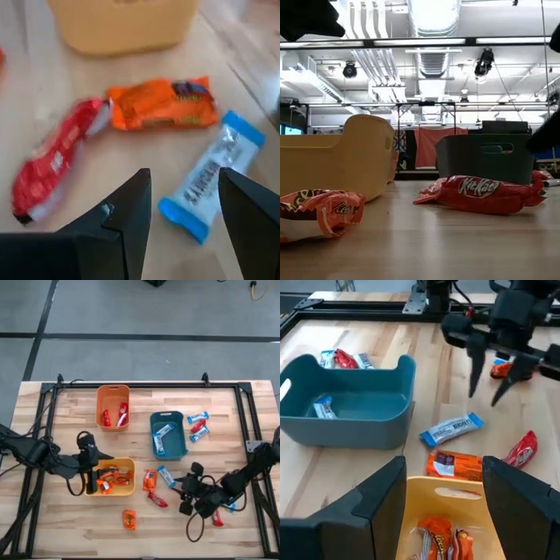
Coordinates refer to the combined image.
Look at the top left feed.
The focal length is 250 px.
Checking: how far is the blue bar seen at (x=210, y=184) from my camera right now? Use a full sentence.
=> In this image, the depth of the blue bar seen at (x=210, y=184) is roughly 14.9 centimetres.
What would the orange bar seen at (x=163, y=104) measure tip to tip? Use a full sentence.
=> Taking its longest dimension, the orange bar seen at (x=163, y=104) measures about 7.4 centimetres.
